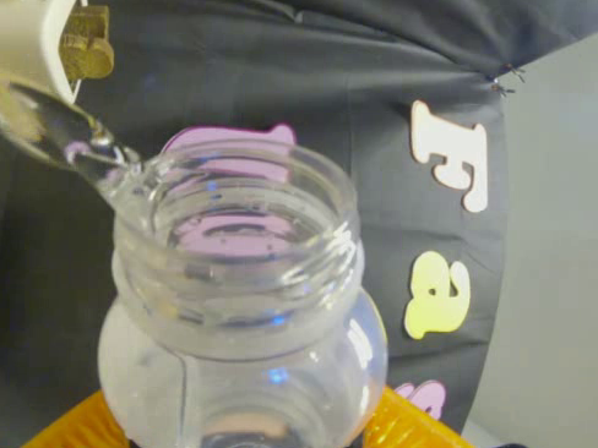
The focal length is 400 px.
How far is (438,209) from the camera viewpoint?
1062 millimetres

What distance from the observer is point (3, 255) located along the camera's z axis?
23.87 inches

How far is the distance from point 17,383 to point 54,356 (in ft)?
0.363

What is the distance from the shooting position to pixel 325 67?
0.954 m

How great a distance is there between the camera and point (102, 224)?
2.308 feet

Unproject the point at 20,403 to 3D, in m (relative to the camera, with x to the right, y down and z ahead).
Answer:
(-0.530, 0.413, 0.570)

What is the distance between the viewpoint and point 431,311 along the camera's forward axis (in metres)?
1.041

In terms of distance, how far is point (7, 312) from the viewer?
59.5 centimetres

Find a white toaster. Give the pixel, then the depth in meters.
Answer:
(0, 20), 0.253 meters

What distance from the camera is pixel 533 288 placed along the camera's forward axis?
132.7 centimetres

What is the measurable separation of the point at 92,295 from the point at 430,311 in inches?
33.05

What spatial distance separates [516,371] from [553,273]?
49.6cm

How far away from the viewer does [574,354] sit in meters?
1.247

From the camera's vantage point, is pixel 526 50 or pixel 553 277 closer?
pixel 526 50

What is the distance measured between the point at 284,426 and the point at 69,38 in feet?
1.595

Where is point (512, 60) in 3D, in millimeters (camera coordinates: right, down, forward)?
(742, -620, 1120)

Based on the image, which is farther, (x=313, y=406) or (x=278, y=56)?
(x=278, y=56)

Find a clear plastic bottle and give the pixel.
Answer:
(239, 336)

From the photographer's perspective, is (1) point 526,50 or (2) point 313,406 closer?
(2) point 313,406
